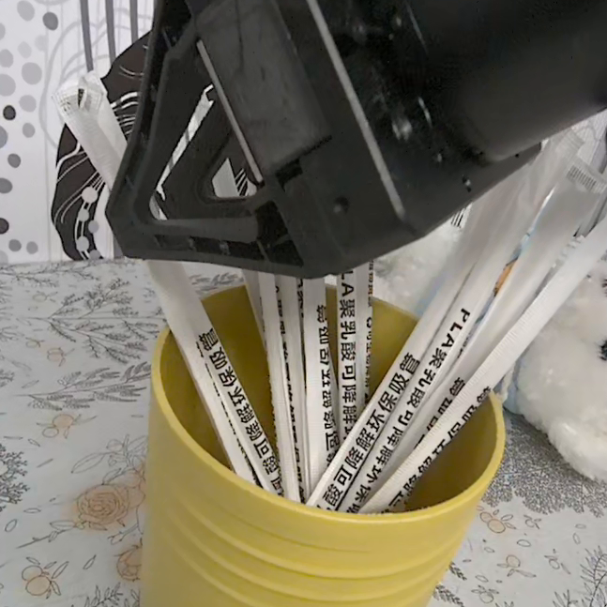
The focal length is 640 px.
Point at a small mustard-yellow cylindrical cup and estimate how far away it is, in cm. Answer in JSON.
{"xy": [285, 591], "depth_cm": 17.6}
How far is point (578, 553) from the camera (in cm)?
38.7
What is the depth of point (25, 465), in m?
0.348
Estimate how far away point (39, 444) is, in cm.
36.2
